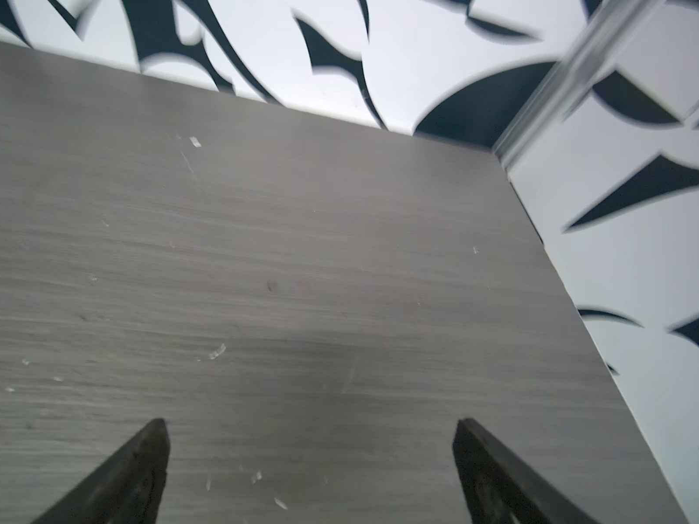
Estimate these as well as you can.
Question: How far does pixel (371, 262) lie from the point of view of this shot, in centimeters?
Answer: About 27.8 cm.

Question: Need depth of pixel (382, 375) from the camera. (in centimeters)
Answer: Somewhere near 22.0 cm.

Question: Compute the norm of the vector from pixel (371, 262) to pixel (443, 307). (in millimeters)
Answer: They're about 74 mm apart.

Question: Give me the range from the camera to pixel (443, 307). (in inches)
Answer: 10.9 in, roughly.

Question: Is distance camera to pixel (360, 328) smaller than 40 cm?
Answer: Yes.

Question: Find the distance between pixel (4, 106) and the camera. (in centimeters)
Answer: Somewhere near 24.3 cm.

